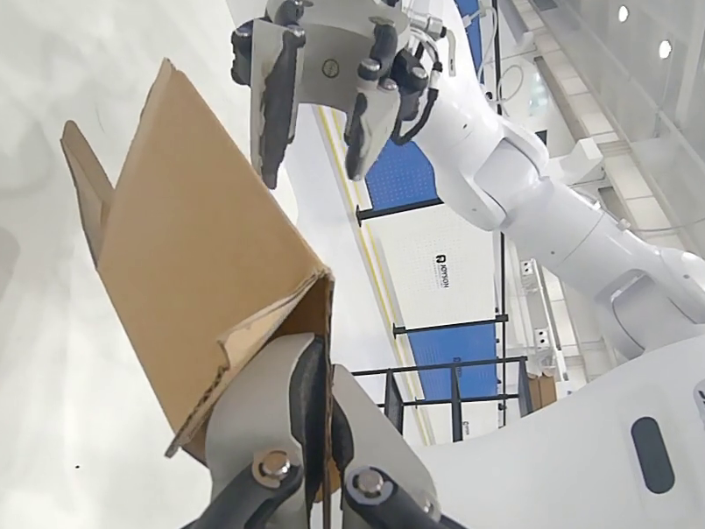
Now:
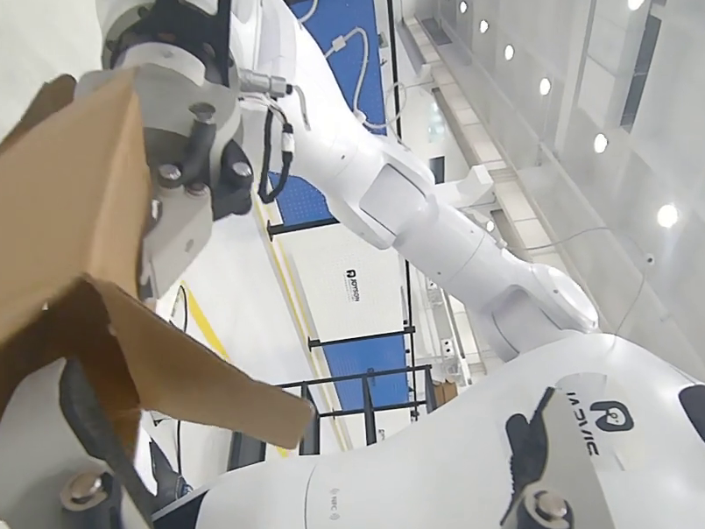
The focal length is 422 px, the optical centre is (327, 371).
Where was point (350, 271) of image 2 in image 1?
[440, 257]
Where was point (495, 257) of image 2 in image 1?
[614, 239]
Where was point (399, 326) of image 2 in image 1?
[490, 314]
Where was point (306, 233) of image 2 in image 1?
[395, 217]
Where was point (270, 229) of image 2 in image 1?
[358, 214]
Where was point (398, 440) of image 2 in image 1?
[500, 436]
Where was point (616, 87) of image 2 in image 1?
out of view
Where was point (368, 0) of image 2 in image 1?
out of view
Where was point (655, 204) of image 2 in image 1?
out of view
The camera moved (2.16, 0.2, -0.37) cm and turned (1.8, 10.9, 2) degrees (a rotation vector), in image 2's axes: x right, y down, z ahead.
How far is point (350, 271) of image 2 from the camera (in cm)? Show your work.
Match in image 1: (440, 257)
Lens distortion: small
With the camera's turn undone = (440, 257) rotated by (-1.8, -10.9, -2) degrees = (353, 272)
Disparity in x = 353 − 350 = 3 px, too small to triangulate
Depth ≈ 366.4 cm
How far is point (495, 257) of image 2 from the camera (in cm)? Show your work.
Match in image 1: (614, 239)
Lens distortion: too large to triangulate
Depth ≈ 51.6 cm
